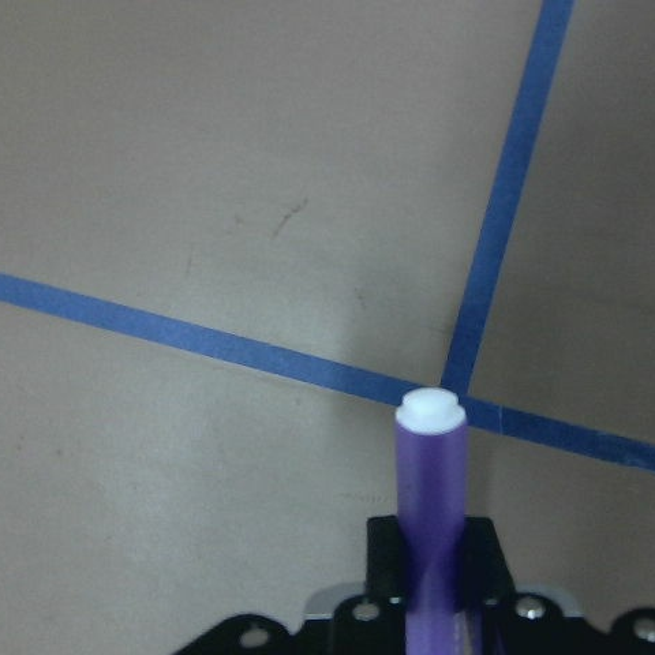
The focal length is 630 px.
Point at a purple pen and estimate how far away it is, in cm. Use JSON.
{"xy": [429, 416], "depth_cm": 13.4}
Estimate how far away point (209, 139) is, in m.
0.217
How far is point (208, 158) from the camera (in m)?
0.218
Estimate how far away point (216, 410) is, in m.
0.228
